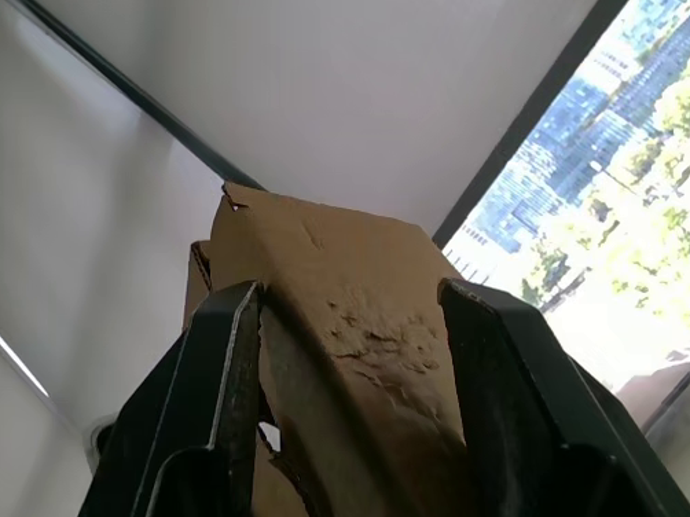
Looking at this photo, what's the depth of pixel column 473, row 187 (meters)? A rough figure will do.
0.66 m.

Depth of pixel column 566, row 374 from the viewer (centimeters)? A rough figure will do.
7 cm.

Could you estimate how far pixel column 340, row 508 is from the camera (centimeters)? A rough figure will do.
8 cm.

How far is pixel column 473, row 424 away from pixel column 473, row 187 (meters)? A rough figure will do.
0.61 m.

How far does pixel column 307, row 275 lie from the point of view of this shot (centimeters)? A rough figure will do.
11 cm.

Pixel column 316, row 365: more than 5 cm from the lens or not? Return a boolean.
True

